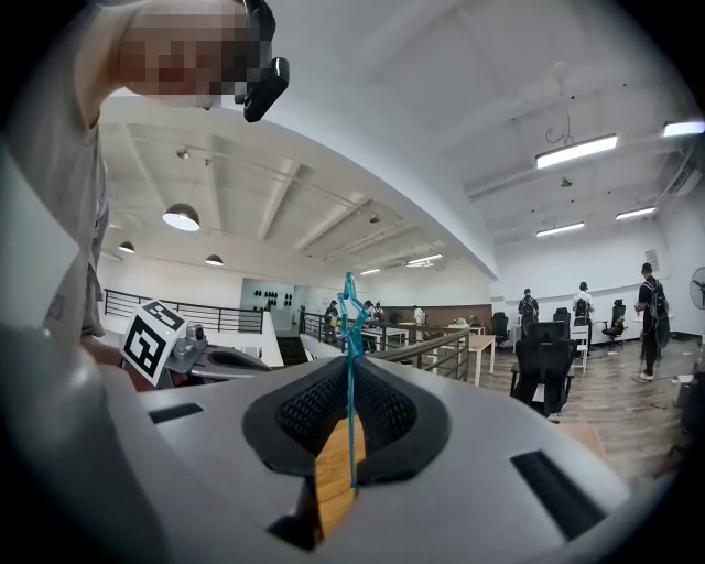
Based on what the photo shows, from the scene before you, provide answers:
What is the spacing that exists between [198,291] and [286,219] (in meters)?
3.987

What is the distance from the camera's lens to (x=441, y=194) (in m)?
1.744

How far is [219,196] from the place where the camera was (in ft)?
10.570

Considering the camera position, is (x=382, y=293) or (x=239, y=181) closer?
(x=239, y=181)

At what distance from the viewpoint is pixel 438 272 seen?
5598 millimetres

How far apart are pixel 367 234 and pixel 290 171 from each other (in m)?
2.818

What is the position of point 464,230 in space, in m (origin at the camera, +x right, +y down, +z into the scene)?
(1.595, -0.694, 2.099)

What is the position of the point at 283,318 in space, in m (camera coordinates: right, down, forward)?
(-3.032, 1.737, 6.789)

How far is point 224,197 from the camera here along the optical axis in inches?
129.67

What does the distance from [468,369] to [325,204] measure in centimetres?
494.8

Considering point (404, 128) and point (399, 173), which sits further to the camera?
point (404, 128)

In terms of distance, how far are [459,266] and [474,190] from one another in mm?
3156

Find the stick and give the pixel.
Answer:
[350, 376]

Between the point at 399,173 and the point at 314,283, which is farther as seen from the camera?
the point at 314,283

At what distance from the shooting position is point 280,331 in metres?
6.664

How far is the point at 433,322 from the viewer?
219.66 inches

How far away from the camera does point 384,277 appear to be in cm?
712.3

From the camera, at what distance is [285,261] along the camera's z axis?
6.324 meters
